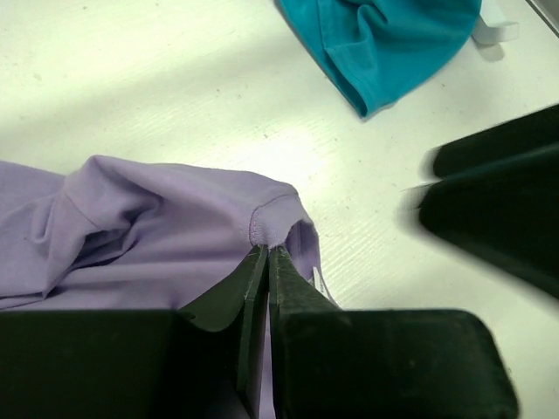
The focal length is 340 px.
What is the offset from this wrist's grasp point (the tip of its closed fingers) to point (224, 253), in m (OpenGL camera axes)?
(-0.027, -0.006, -0.042)

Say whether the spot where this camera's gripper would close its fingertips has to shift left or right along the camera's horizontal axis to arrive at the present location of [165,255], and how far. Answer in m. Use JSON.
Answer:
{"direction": "left", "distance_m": 0.066}

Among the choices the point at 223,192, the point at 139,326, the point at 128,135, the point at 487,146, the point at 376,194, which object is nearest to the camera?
the point at 139,326

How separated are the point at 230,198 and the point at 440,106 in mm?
271

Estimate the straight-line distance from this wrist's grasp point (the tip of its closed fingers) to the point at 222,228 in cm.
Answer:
4.0

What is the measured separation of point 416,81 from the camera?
330mm

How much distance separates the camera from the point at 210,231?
7.33 inches

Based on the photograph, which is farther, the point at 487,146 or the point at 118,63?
the point at 118,63

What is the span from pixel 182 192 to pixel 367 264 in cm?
17.0

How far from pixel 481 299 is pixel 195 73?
0.316 meters

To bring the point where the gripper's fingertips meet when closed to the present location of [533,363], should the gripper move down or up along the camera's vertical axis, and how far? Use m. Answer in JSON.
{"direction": "down", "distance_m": 0.108}

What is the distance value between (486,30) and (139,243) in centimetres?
39.3

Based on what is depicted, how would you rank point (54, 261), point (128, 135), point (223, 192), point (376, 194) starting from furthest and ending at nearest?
point (376, 194), point (128, 135), point (54, 261), point (223, 192)

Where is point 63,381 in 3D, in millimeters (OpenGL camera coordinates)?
(-19, -15, -30)

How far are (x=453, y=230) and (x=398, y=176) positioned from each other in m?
0.242

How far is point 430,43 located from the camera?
0.332m

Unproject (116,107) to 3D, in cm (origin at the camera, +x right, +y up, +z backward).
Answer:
(-13.6, 8.7, -27.8)

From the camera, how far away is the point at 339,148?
0.304 metres

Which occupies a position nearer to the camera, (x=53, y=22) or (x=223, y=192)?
(x=223, y=192)

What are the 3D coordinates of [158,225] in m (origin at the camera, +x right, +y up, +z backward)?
(-0.075, -0.007, -0.208)

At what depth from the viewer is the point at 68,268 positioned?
8.30 inches

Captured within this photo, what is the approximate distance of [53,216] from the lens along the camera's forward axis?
20.4 cm

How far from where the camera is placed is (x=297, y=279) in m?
0.101

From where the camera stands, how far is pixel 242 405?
0.078 m

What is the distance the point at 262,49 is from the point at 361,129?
119mm

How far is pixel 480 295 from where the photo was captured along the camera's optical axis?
0.291 meters

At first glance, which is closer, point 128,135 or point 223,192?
point 223,192
